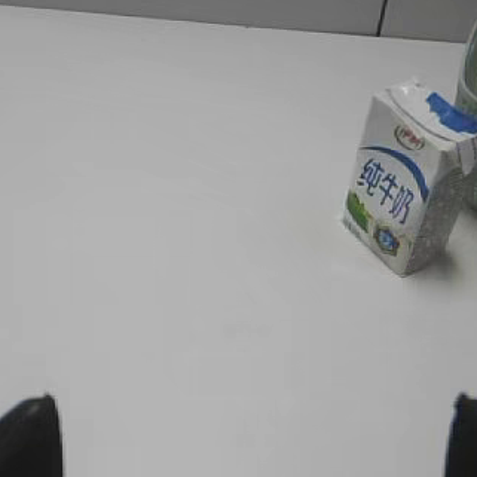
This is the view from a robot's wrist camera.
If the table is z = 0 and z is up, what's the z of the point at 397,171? roughly 2.7 inches
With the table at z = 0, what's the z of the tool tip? roughly 9.4 inches
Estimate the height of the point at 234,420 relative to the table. roughly 0.0 inches
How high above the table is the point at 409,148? roughly 3.4 inches
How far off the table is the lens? roughly 13.7 inches
